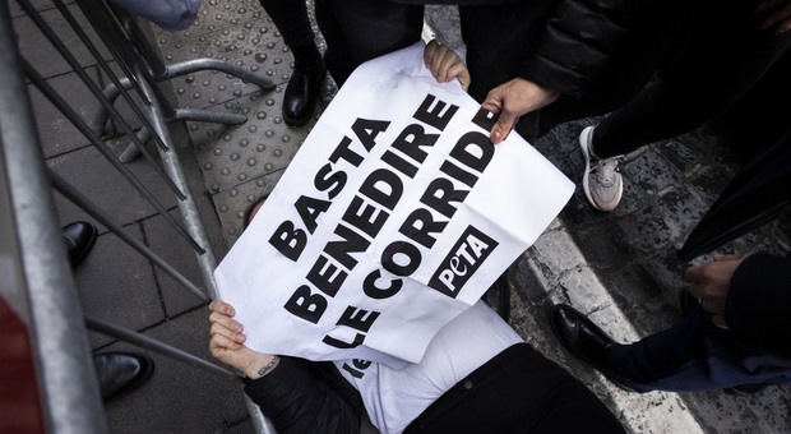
I'm curious how wide the black dress shoe near x=583, y=340 is. -> 90 millimeters
how long the black dress shoe near x=583, y=340 is? -> 273 millimeters
Which is nearer in depth, the black dress shoe near x=583, y=340 or the white protest banner near x=388, y=220? -> The white protest banner
